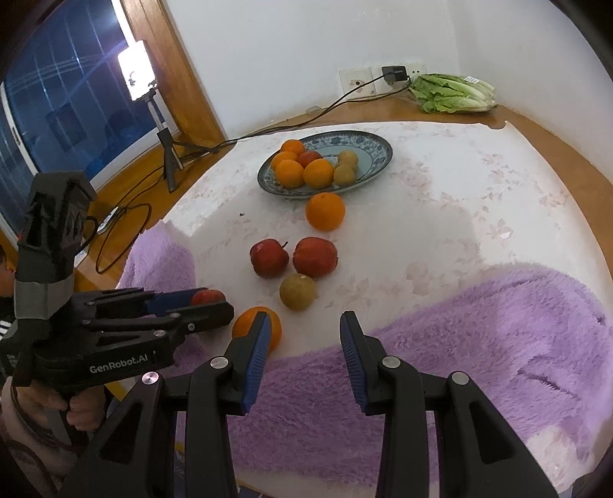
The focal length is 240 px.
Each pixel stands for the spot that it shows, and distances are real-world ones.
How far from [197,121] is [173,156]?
0.359 feet

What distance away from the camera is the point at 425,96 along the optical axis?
378mm

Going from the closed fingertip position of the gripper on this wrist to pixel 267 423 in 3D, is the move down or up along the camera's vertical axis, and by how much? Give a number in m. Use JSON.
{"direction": "down", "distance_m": 0.049}

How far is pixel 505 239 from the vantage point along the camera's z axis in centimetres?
15.3

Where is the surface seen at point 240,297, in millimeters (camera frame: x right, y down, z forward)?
(-57, 34, 196)

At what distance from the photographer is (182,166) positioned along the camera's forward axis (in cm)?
48.6

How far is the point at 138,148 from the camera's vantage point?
0.534m

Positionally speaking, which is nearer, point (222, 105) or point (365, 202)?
point (365, 202)

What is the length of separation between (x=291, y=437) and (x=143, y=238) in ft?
1.076

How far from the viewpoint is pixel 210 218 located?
29.6 cm

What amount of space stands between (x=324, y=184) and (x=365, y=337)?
186 millimetres

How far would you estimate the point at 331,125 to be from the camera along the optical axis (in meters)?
0.420

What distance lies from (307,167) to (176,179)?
16.20 inches

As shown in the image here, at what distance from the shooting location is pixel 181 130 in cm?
47.8

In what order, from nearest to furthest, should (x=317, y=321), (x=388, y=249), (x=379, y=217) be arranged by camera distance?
(x=317, y=321) → (x=388, y=249) → (x=379, y=217)

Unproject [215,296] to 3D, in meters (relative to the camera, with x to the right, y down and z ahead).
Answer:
(-0.070, 0.029, 0.170)

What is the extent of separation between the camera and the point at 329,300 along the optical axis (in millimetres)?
172

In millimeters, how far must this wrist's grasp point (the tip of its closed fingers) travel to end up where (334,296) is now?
48

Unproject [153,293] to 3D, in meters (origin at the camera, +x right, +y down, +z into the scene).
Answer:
(-0.126, 0.029, 0.163)

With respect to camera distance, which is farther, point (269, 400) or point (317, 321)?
point (317, 321)

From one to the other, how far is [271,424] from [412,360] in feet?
0.265

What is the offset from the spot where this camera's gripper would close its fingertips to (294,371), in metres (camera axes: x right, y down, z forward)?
(-0.008, 0.025, -0.012)

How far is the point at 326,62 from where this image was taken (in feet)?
1.439

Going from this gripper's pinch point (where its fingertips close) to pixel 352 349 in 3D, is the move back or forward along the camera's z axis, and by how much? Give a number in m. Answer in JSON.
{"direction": "back", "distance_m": 0.038}

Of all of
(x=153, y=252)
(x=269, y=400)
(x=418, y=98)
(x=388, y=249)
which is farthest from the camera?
(x=418, y=98)

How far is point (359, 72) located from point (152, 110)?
516mm

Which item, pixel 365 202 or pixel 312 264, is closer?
pixel 312 264
